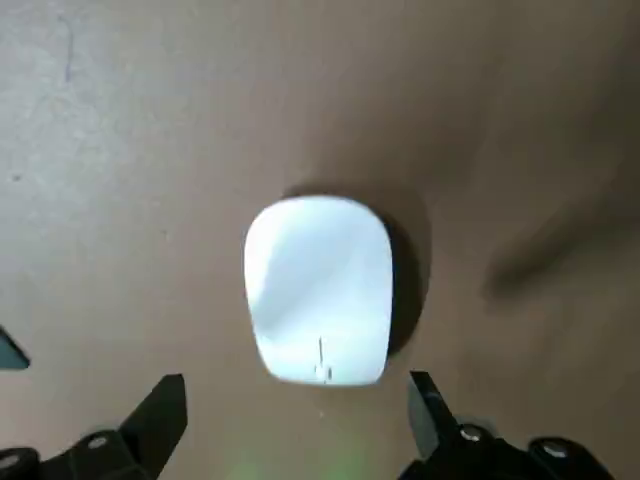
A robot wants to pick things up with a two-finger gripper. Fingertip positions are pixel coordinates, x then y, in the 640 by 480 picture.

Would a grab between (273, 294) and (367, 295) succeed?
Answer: No

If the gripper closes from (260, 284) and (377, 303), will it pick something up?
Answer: No

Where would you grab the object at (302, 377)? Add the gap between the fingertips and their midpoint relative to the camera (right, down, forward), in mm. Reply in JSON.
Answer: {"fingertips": [[229, 293], [414, 297]], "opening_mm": 82, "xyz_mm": [0, 24, 171]}

